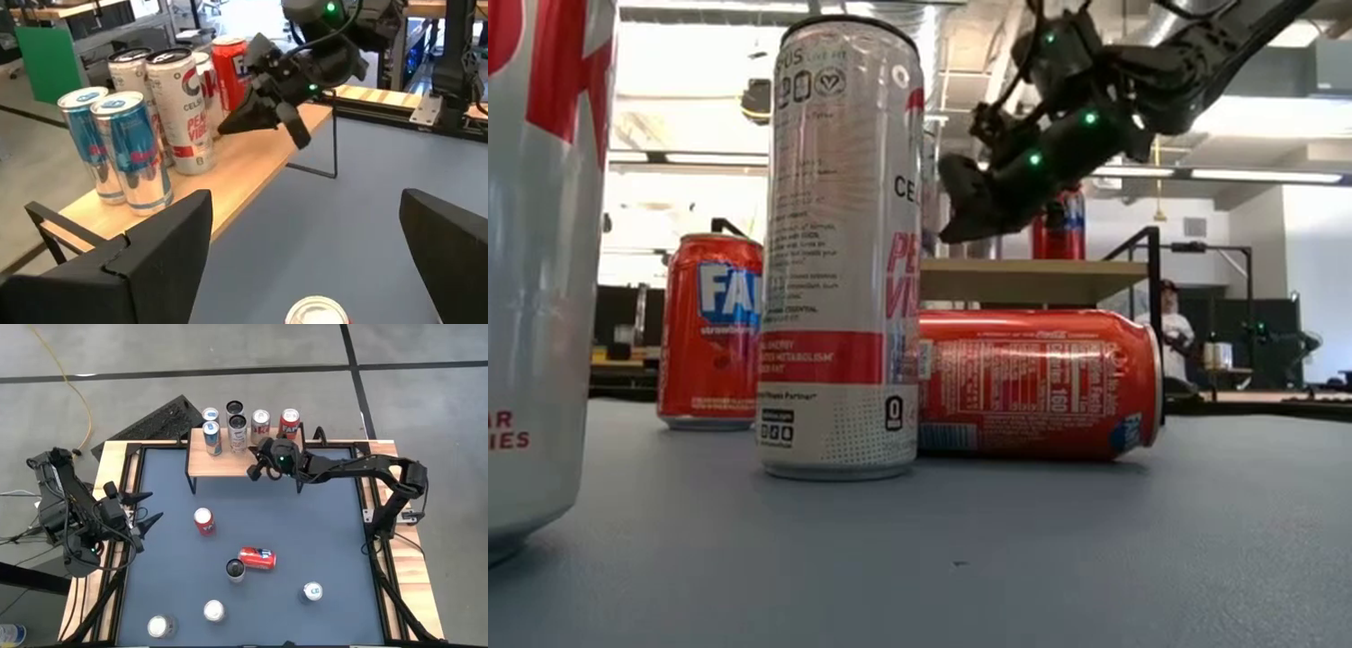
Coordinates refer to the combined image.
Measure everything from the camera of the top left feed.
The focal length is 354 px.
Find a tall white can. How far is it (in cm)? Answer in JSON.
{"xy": [183, 107], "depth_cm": 40.3}
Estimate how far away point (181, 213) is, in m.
0.09
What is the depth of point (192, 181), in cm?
44.5
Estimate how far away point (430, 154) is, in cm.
69.2
